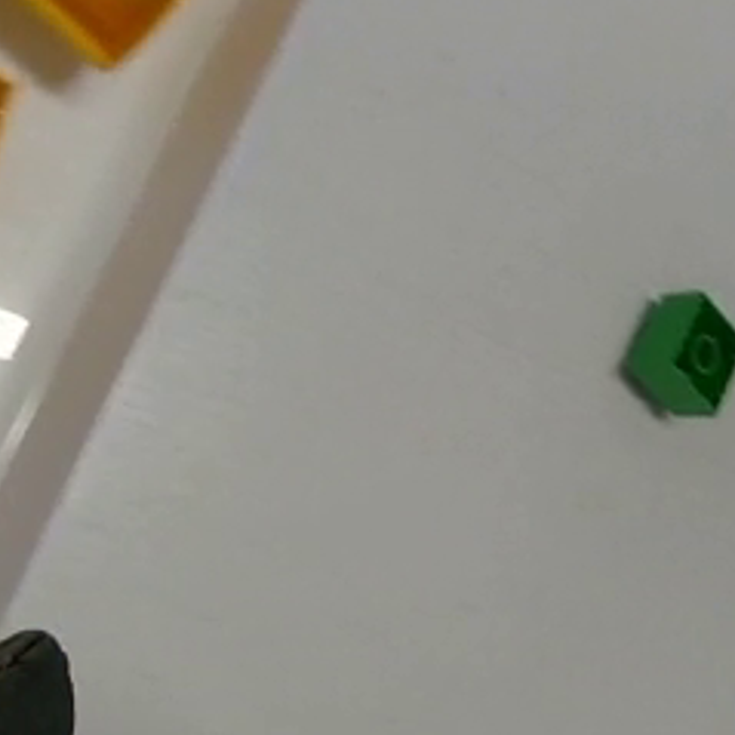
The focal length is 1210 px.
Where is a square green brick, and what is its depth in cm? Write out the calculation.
Pixel: (684, 361)
Opposite edges: (659, 411), (710, 299)
Apparent span = √((710 - 659)² + (411 - 299)²) = 123 px
True span ≈ 4.2 cm
Depth = focal length · true span / apparent span = 1210 · 4.2 / 123 = 41.3 cm
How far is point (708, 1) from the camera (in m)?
0.440
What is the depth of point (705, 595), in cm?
45.8
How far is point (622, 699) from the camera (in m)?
0.431
